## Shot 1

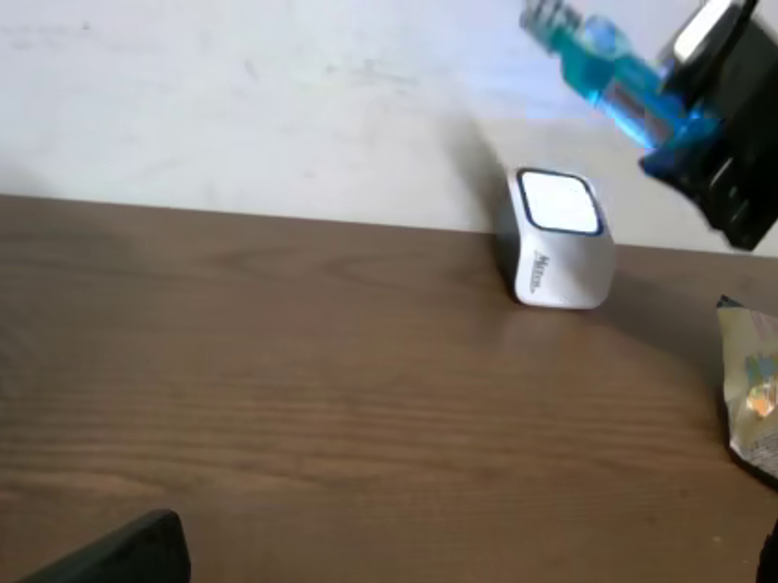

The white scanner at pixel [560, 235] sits 16.8 in from the gripper's fingertips.
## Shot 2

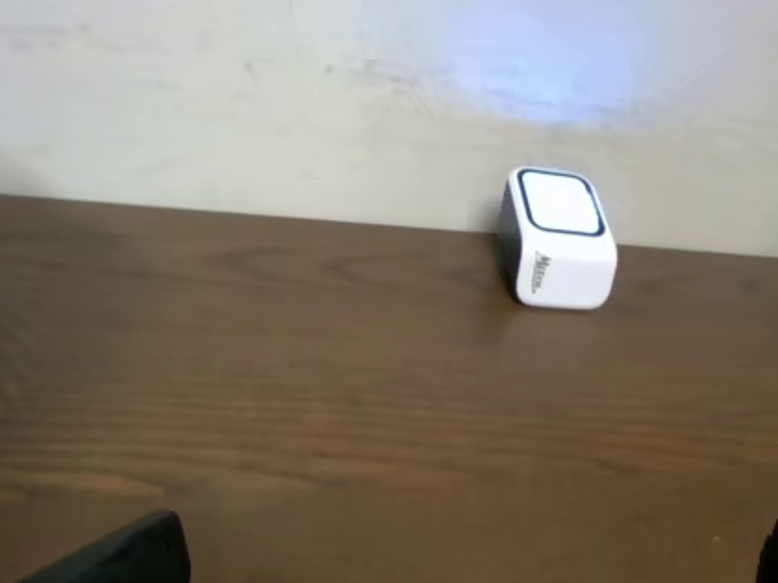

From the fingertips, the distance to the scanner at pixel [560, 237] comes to 16.8 in.
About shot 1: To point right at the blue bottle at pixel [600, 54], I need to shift 3.3 in to the right and 2.5 in up.
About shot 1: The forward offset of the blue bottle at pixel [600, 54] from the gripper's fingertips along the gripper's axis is 14.0 in.
